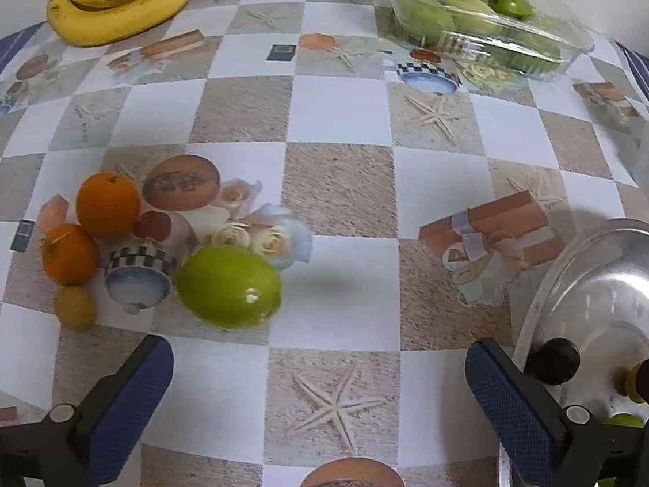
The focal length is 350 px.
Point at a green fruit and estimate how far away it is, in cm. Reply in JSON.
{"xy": [228, 287], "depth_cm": 15.1}
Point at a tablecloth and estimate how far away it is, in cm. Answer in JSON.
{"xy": [339, 186], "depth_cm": 20.6}
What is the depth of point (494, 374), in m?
0.087
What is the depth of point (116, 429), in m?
0.067
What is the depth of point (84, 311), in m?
0.161
